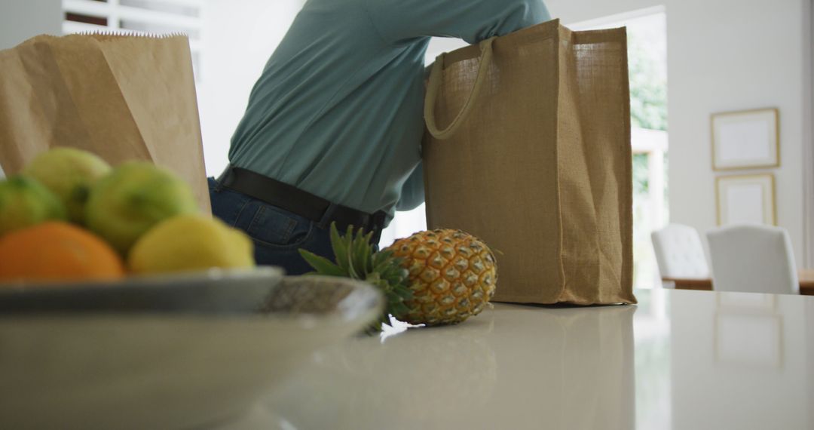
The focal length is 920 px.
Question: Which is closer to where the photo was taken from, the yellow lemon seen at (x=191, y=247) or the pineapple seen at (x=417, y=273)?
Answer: Going with the yellow lemon.

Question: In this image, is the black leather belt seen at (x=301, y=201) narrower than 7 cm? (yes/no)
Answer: yes

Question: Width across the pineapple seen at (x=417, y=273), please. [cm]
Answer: Looks like 11.1 cm.

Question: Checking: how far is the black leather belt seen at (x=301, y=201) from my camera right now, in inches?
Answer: About 63.0 in.

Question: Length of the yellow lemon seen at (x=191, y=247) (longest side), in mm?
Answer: I'd put the yellow lemon seen at (x=191, y=247) at 86 mm.

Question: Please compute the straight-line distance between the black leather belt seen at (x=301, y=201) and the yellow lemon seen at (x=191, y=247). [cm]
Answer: The distance is about 94.7 cm.

